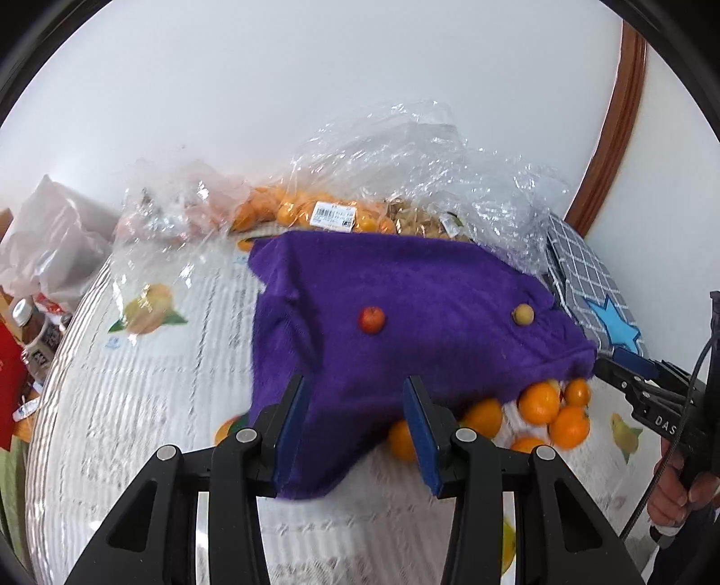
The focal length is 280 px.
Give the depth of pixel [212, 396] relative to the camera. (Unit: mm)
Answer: 173 mm
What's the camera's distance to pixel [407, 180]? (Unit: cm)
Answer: 38.4 cm
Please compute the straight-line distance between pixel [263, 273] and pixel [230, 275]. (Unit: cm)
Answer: 3.9 cm
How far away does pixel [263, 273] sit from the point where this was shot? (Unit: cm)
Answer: 26.8 cm
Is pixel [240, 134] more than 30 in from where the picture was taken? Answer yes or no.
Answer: No
